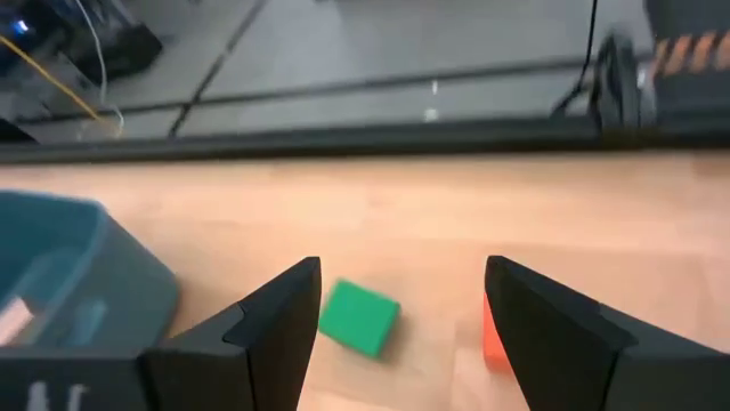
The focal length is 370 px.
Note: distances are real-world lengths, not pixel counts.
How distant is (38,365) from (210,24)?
3.27 meters

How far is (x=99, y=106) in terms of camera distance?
2.54 metres

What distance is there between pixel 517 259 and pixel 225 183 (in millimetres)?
232

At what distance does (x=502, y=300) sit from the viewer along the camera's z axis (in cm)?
9.3

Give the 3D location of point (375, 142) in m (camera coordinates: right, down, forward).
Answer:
(0.007, -0.046, 0.265)

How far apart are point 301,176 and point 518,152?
0.15 metres

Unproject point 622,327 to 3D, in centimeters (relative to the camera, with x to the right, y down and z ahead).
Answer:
(4.4, 2.1, 6.3)

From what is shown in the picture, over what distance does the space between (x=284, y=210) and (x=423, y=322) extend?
13.0 cm

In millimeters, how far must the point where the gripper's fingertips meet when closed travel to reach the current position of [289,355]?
44

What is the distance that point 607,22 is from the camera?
1583 millimetres

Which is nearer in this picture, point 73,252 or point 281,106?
point 73,252

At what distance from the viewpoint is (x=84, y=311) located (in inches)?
7.32

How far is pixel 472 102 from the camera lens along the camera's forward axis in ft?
5.04

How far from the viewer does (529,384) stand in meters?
0.08

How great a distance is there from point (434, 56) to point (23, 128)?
2.78 metres

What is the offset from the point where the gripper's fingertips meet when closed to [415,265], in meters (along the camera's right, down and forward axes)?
(0.018, 0.016, 0.105)

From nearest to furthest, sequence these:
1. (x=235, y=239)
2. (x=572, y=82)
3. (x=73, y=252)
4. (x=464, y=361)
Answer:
(x=464, y=361)
(x=235, y=239)
(x=73, y=252)
(x=572, y=82)

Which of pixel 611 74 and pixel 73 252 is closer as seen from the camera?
pixel 611 74

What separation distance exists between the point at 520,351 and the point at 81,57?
342.6cm

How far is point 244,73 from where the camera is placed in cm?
221.1

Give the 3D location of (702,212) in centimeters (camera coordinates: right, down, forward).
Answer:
(16.8, 0.3, 18.2)

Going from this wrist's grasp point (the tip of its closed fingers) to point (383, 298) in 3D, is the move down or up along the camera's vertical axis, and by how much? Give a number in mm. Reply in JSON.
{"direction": "down", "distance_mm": 28}

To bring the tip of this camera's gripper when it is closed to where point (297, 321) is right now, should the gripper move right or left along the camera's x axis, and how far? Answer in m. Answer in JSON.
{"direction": "left", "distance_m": 0.026}

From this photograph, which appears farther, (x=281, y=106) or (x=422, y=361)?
(x=281, y=106)

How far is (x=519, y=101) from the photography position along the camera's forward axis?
146.2cm

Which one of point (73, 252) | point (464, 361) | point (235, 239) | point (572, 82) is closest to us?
point (464, 361)

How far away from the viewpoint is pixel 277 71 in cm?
212.1
